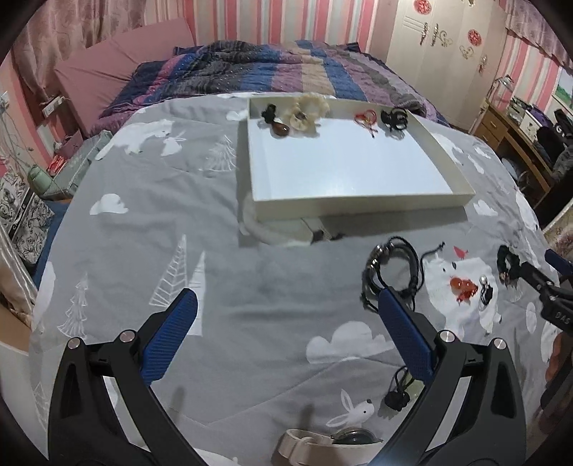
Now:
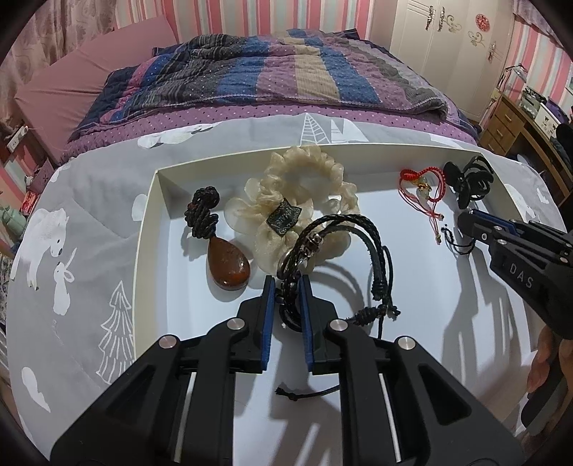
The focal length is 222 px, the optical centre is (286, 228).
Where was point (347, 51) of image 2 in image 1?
[347, 62]
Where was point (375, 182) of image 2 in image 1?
[341, 117]
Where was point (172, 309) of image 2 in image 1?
[253, 141]
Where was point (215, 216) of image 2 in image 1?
[275, 115]
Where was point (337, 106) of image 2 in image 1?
hidden
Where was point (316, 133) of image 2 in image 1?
hidden
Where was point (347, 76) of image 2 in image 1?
[343, 83]
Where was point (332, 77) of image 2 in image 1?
[331, 83]
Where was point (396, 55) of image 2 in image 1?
[391, 67]
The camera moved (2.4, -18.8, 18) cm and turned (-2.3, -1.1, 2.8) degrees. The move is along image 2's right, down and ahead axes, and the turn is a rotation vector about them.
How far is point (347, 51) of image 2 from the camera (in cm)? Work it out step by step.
In image 1: (347, 62)
Lens distortion: too large to triangulate
Depth by eye: about 112.4 cm
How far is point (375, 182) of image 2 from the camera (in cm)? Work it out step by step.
In image 1: (341, 117)
Lens distortion: too large to triangulate
Depth by eye: about 17.6 cm
